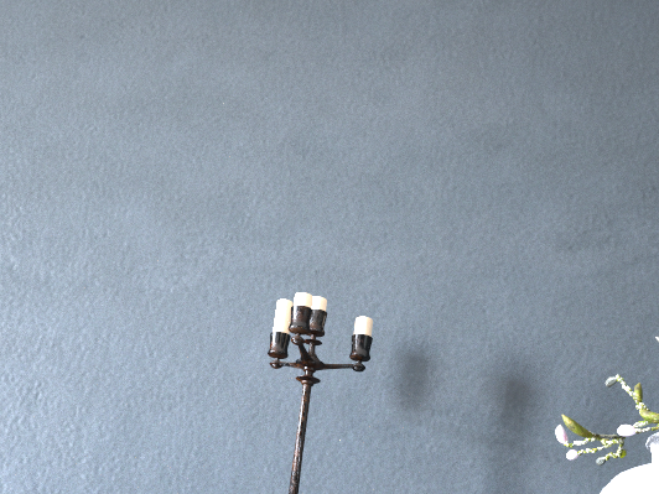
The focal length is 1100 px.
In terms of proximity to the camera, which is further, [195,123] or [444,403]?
[195,123]

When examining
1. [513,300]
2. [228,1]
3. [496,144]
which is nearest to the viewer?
[513,300]

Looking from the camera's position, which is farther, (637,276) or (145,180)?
(145,180)

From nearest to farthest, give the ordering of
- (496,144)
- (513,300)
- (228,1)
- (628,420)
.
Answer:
(628,420)
(513,300)
(496,144)
(228,1)

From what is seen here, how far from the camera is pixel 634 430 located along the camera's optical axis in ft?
3.93

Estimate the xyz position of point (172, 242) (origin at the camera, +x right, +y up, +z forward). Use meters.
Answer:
(-0.24, 0.01, 1.71)

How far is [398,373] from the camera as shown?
1569 millimetres

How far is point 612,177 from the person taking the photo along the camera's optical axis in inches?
65.0

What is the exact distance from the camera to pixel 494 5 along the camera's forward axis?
5.92ft

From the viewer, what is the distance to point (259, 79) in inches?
71.2

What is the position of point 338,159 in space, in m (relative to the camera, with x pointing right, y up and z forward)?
(0.01, 0.14, 1.73)

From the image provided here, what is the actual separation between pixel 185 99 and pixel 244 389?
51cm

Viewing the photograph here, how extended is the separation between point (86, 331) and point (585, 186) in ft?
2.56

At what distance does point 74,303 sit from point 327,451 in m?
0.46

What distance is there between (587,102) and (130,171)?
2.36 feet

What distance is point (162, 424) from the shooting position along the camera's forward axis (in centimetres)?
158

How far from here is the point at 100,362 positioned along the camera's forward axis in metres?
1.64

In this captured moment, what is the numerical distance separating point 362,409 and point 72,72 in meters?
0.77

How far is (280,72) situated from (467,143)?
331mm

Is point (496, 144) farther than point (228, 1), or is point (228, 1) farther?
point (228, 1)

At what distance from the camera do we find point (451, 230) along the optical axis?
65.0 inches

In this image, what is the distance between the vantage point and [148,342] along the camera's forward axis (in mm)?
1642

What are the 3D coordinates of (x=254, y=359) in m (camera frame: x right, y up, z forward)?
(-0.11, -0.17, 1.61)
